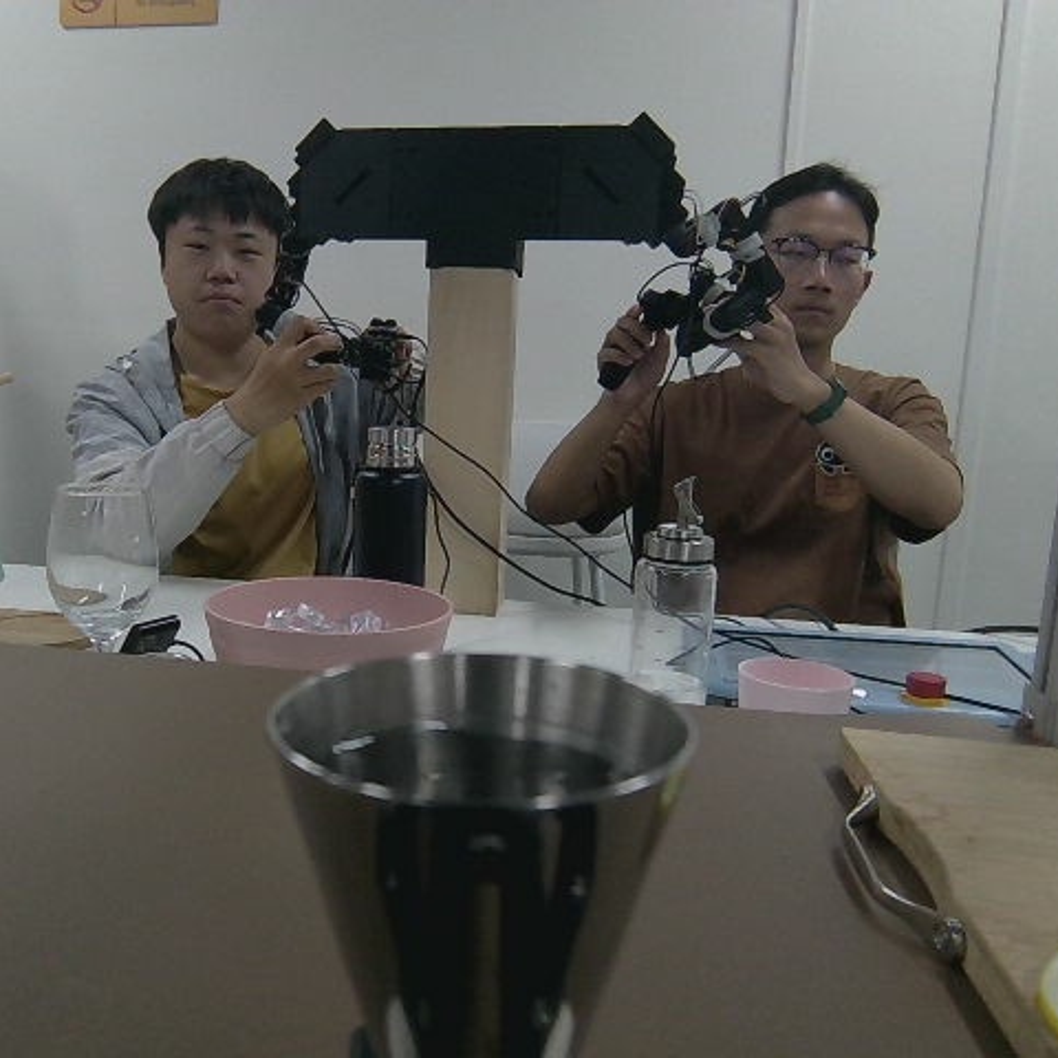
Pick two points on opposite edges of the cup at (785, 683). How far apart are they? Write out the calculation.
Actual span: about 7.3 cm
Opposite edges: (738, 681), (852, 688)
Span in pixels = sqrt((852 - 738)^2 + (688 - 681)^2) = 114 px
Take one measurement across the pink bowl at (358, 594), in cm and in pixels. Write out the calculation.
Actual span: about 17.7 cm
Opposite edges: (208, 623), (448, 623)
Span in pixels = 448 - 208 = 240 px
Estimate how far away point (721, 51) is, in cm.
223.7
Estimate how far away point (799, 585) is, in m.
1.47
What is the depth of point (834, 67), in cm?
219.3
